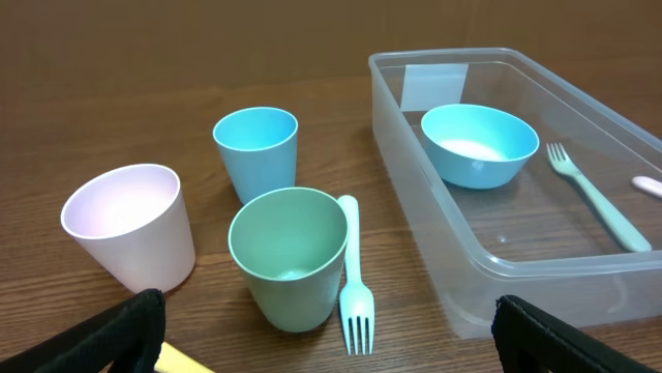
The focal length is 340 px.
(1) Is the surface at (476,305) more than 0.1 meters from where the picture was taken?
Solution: yes
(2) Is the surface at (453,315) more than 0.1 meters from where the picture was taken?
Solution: yes
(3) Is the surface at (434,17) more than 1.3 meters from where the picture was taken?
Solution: no
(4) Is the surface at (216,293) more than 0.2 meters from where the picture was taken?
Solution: yes
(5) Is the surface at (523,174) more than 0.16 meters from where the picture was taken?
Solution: yes
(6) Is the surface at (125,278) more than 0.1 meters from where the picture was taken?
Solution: yes
